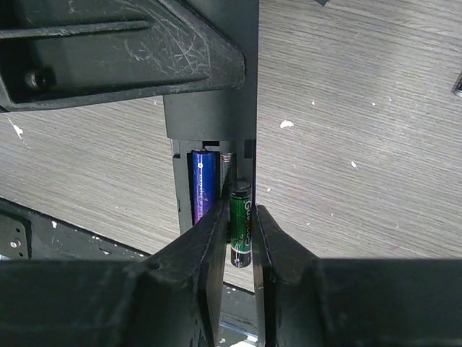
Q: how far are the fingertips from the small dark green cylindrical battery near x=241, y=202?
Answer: 0.4 inches
